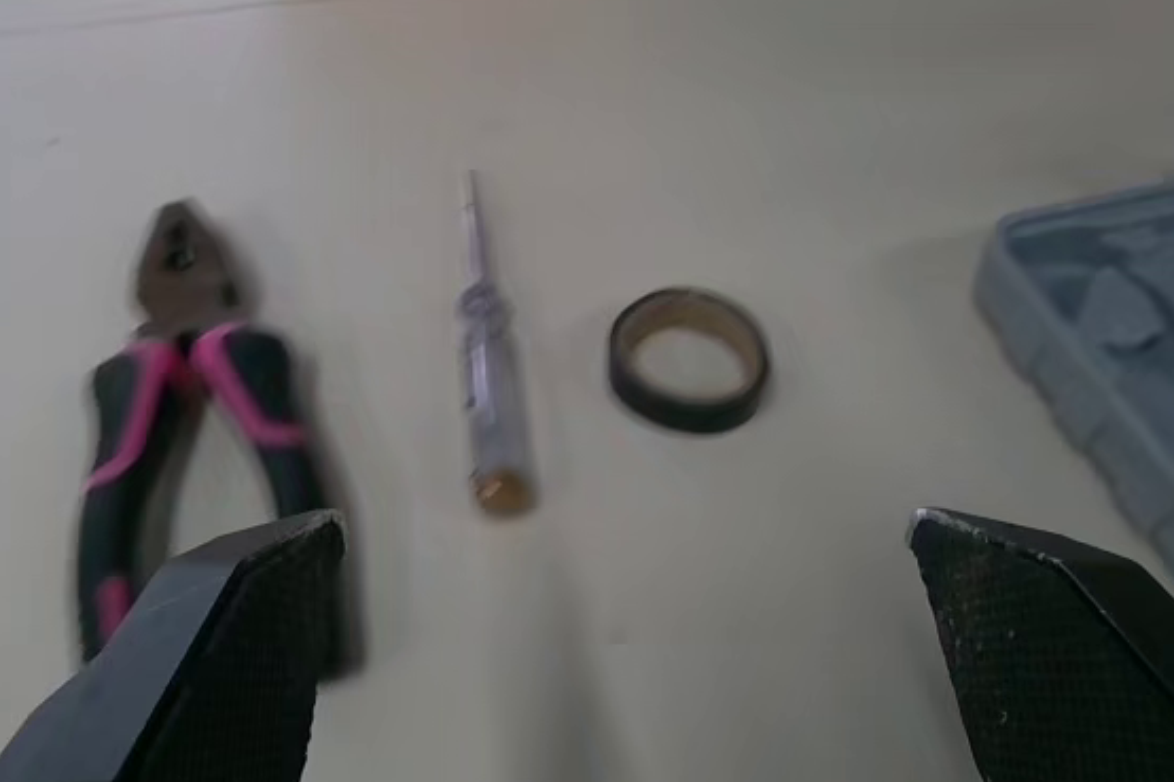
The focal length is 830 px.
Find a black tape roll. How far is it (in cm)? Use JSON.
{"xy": [691, 310], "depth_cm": 22.9}
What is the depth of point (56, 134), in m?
0.28
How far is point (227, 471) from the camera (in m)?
0.20
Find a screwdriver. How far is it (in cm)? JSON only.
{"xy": [494, 401], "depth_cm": 20.6}
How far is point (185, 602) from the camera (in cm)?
7.0
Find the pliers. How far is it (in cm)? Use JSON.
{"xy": [198, 346], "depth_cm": 20.8}
